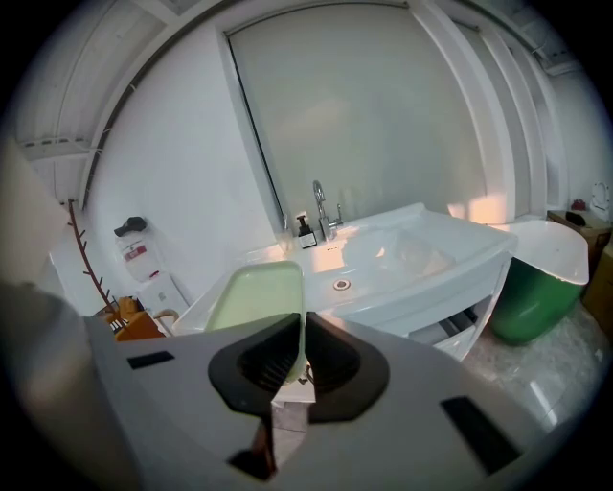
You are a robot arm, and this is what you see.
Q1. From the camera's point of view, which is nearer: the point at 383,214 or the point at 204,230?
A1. The point at 383,214

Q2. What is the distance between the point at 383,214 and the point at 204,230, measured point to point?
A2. Approx. 1.01 m

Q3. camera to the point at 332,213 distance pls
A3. Approx. 0.81 m

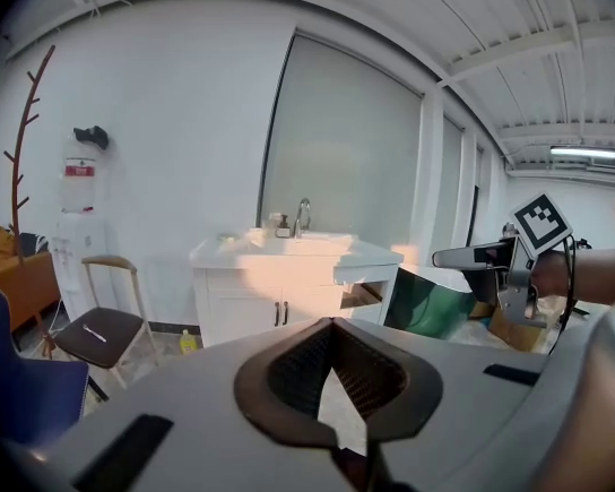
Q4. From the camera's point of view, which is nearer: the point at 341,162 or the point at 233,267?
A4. The point at 233,267

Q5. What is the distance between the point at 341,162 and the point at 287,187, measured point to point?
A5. Approx. 0.50 m

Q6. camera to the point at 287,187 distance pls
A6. Approx. 1.22 m

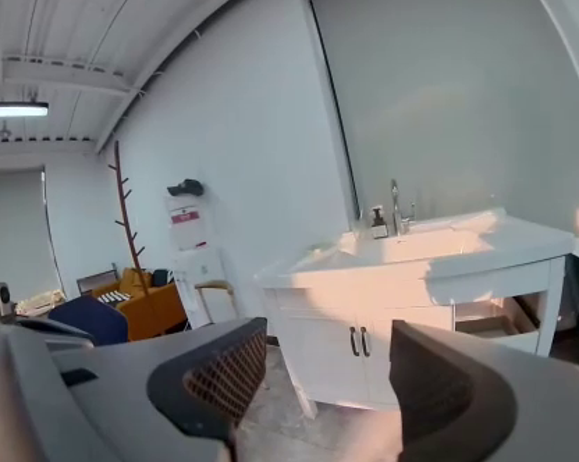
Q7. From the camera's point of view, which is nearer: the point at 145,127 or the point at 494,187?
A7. The point at 494,187

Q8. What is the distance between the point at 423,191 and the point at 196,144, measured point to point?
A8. Approx. 1.71 m

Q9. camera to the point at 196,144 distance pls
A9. Approx. 1.64 m

